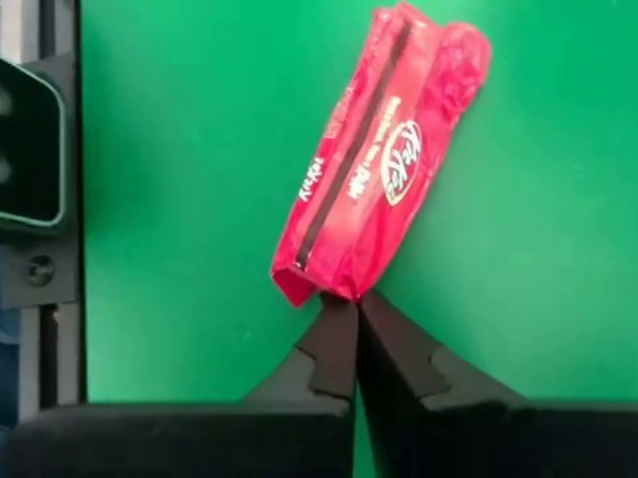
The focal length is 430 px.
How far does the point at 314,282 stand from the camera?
10.1cm

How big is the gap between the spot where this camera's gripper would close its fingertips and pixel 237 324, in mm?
35

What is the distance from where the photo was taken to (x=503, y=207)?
0.114 m

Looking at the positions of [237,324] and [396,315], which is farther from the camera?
[237,324]

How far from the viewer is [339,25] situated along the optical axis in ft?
0.425

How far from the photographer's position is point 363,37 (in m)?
0.128

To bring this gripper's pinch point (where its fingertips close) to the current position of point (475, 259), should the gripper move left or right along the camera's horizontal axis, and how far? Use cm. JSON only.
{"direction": "right", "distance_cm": 3.1}

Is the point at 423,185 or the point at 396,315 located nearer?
the point at 396,315

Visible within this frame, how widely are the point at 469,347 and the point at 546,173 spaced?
0.050 metres

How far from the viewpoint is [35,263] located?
12.7cm

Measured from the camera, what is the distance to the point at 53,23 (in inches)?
5.69

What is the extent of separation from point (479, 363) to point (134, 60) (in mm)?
138

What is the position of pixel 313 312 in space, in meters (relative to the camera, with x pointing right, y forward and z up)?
(-0.002, 0.117, -0.020)

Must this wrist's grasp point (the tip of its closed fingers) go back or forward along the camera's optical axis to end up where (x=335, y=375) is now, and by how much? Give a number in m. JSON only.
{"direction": "back", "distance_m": 0.046}

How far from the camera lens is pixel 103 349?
12.5cm

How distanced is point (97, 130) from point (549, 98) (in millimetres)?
135

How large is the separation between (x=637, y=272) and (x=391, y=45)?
8.2 cm

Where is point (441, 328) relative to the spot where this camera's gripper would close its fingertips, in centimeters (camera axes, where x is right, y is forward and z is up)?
(2.2, 0.2, -0.5)

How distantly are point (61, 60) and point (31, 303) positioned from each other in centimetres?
7.9

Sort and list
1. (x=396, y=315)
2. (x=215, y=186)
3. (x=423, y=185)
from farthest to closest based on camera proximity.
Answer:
(x=215, y=186) → (x=423, y=185) → (x=396, y=315)

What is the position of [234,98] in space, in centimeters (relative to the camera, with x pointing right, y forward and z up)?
(-2.6, 13.1, 4.3)

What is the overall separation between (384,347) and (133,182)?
9.7cm

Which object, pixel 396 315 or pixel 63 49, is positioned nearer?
pixel 396 315

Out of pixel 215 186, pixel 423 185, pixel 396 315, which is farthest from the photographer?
pixel 215 186

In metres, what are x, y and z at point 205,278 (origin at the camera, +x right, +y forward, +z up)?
(-0.033, 0.124, -0.011)

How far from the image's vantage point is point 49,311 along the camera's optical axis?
0.131m

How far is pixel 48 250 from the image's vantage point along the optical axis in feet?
0.420
